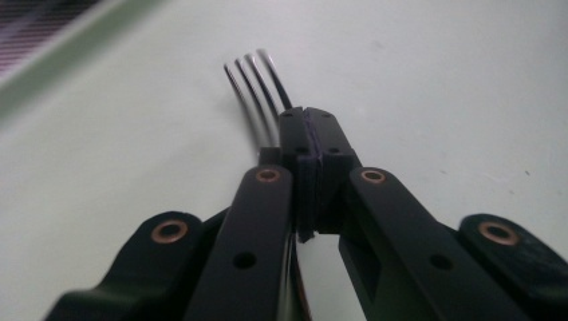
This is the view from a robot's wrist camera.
> Say which is more distant from the camera: point [508, 94] or the fork at [259, 90]. Return JSON.
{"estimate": "point [508, 94]"}
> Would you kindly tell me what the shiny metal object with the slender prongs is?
It is a fork.
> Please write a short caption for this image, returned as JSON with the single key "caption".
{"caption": "A black gripper over a fork on a pale surface"}
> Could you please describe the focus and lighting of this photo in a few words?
Somewhat blurry, dim lighting
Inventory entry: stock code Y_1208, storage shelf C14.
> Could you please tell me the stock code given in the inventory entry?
The stock code is Y_1208.
